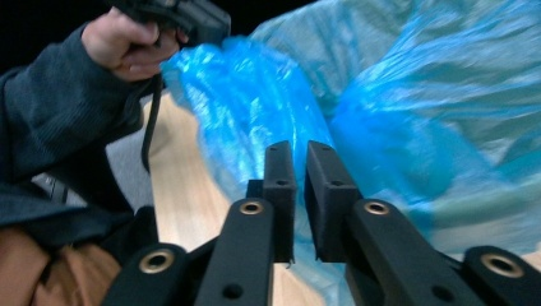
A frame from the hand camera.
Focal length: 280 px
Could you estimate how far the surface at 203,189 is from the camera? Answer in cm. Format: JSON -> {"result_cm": 39.2}
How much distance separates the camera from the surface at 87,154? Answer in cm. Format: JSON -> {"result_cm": 44.4}
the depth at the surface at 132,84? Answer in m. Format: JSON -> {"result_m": 0.327}
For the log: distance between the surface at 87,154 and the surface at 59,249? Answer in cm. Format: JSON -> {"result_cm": 14.8}
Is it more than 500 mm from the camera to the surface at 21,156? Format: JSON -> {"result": false}
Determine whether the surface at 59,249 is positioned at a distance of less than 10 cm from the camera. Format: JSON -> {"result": false}
